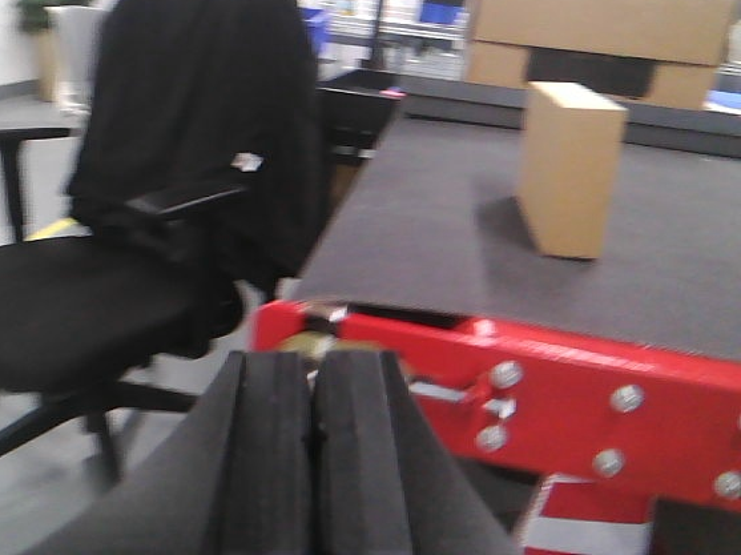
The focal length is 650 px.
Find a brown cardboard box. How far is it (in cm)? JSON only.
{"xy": [659, 23], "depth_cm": 117.4}
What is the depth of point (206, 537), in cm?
6.7
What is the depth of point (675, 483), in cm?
47.0
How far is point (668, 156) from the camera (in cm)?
114.7
